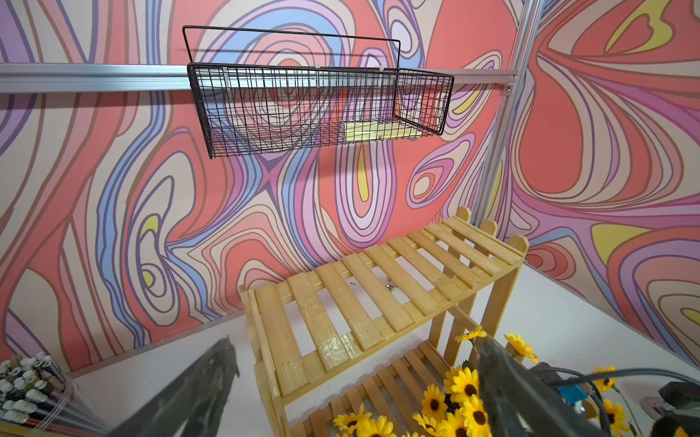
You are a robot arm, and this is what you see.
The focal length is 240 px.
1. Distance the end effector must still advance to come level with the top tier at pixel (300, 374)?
4 centimeters
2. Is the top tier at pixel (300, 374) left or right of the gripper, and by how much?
left: 4 centimeters
